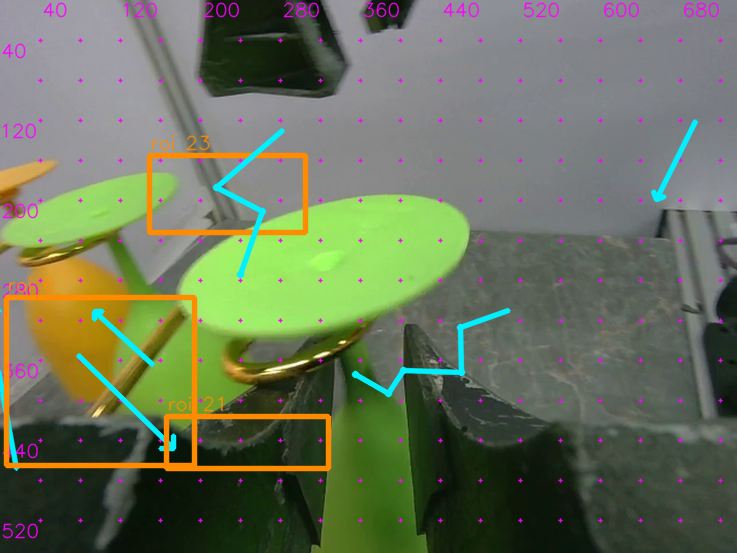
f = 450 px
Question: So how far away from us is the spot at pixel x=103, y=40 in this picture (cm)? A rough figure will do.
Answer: 63

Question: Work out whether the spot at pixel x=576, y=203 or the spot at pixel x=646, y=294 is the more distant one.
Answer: spot at pixel x=576, y=203

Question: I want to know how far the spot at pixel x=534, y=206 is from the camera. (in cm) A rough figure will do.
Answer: 65

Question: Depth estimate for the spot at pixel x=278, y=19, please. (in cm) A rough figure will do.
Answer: 17

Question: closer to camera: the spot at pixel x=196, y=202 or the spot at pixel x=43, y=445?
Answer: spot at pixel x=43, y=445

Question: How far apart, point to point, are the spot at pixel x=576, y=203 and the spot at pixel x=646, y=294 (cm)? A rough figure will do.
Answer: 19

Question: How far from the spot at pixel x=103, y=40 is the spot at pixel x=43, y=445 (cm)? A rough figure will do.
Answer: 77

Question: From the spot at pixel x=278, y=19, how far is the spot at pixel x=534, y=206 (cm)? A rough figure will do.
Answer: 55

